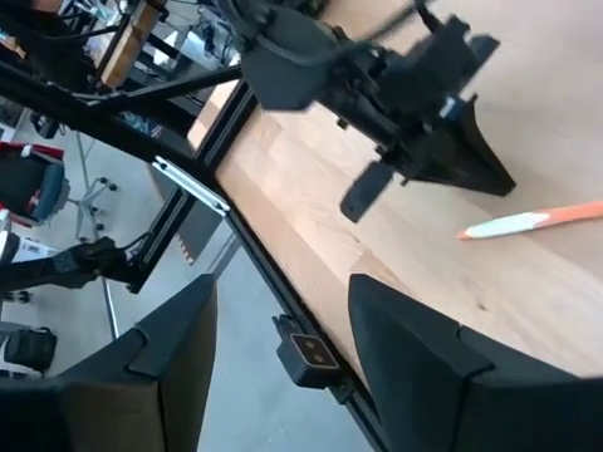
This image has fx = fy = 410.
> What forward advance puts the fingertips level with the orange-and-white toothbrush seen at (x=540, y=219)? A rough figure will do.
Around 20 centimetres
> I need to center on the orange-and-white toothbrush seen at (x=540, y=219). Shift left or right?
Right
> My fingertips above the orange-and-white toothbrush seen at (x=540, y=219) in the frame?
No
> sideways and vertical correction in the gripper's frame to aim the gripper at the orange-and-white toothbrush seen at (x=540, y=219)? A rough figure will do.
Right: 21 centimetres, down: 5 centimetres
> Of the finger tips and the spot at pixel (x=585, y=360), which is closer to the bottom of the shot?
The spot at pixel (x=585, y=360)
